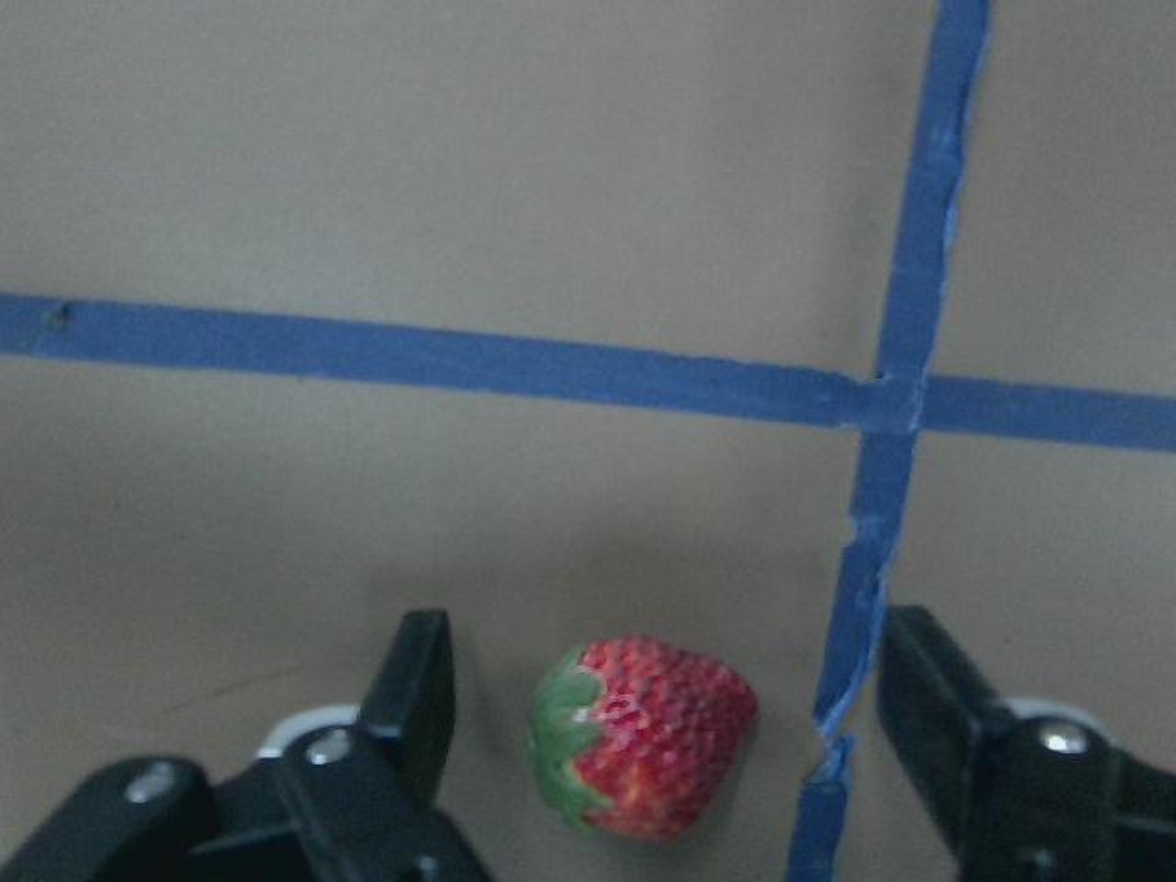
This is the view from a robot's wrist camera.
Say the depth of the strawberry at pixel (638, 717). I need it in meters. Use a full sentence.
The z-distance from the camera to the strawberry at pixel (638, 717) is 0.137m.
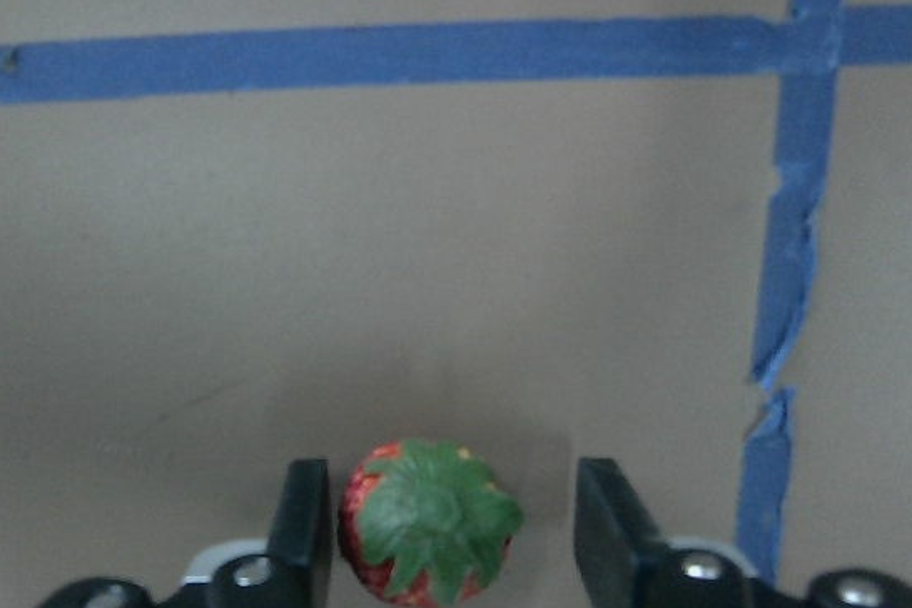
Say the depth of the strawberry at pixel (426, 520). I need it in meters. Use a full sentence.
The z-distance from the camera to the strawberry at pixel (426, 520) is 0.129m.
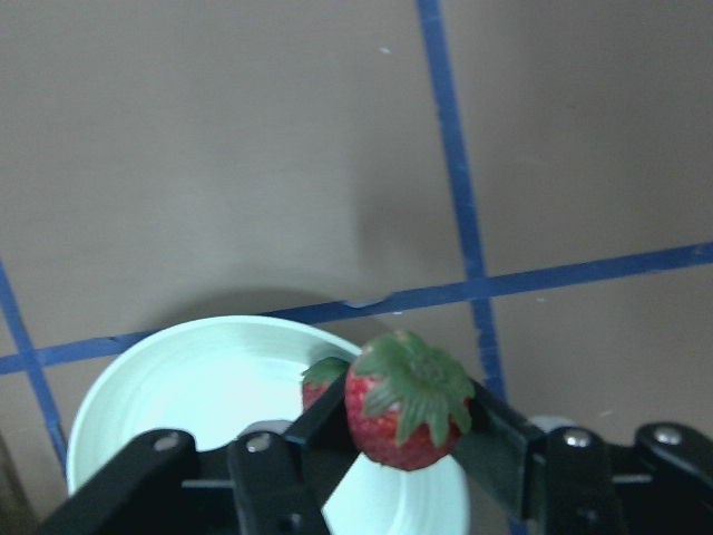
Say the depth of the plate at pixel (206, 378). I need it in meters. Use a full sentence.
The z-distance from the camera to the plate at pixel (206, 378) is 0.258m.
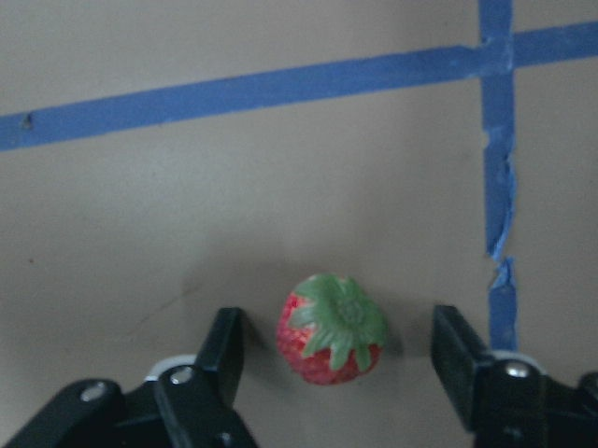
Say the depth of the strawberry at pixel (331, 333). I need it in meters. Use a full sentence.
The z-distance from the camera to the strawberry at pixel (331, 333) is 0.125m.
